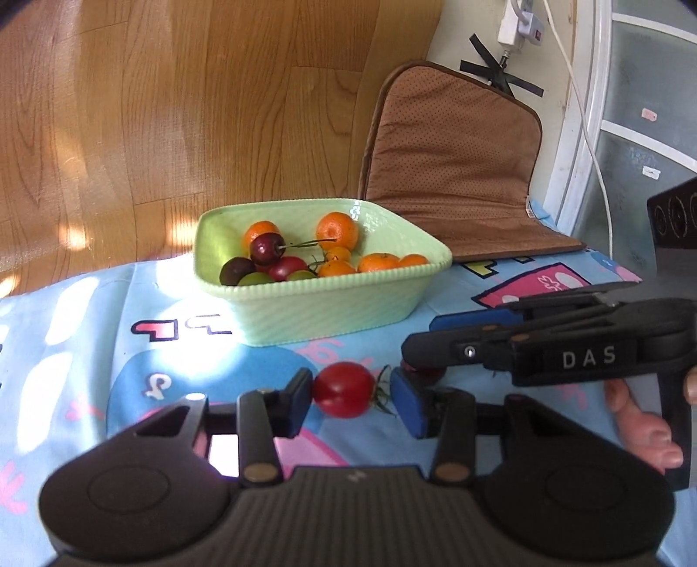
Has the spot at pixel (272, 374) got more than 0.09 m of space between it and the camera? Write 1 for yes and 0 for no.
1
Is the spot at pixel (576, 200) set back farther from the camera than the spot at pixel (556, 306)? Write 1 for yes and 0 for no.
1
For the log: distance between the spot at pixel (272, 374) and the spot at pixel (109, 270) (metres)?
0.223 m.
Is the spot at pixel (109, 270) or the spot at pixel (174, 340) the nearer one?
The spot at pixel (174, 340).
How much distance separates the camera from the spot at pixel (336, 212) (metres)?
0.309 m.
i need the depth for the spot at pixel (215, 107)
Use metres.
0.272 m.
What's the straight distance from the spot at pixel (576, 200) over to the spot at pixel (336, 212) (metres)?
0.574 m.
